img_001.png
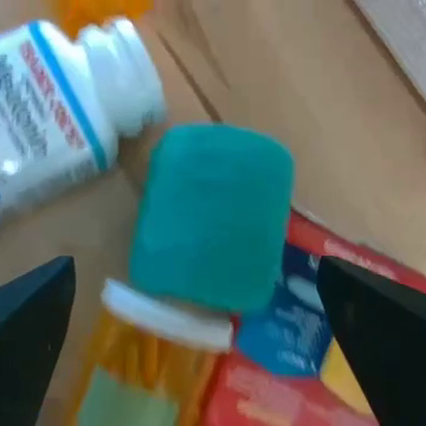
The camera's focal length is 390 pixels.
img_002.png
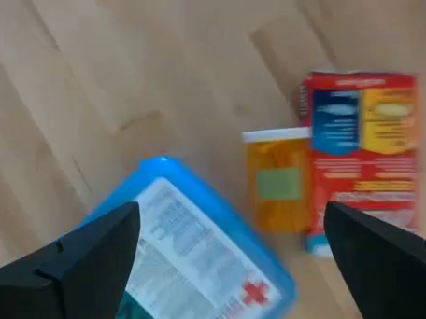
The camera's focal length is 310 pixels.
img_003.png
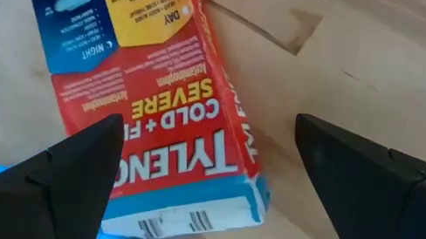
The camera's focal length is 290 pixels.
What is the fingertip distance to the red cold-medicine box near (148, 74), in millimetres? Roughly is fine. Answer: 34 millimeters
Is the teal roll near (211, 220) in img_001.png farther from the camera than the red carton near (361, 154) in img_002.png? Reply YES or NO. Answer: NO
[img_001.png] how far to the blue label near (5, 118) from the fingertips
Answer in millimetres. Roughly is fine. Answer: 78 millimeters
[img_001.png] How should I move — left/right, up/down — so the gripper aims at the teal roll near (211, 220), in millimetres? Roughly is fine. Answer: right: 2 millimeters, up: 11 millimeters
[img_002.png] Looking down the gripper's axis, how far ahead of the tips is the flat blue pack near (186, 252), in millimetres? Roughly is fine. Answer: 75 millimeters
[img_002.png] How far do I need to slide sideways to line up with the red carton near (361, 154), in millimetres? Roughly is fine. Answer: right: 98 millimeters
